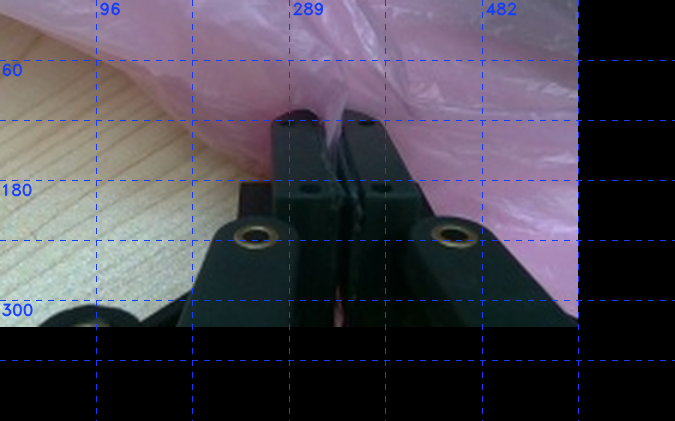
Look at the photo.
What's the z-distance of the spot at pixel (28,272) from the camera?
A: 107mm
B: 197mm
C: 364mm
A: 107mm
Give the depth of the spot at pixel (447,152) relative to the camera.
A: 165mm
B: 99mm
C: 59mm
B: 99mm
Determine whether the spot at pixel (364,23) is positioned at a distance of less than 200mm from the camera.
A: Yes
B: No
A: Yes
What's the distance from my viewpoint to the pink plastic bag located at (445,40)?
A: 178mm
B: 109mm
B: 109mm
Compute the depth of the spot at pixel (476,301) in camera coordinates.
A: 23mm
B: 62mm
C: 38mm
B: 62mm
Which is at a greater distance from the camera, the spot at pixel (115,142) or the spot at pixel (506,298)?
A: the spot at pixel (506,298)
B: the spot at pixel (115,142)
B: the spot at pixel (115,142)
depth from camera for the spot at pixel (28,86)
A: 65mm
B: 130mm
B: 130mm
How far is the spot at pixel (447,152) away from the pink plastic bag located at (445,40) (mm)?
25mm
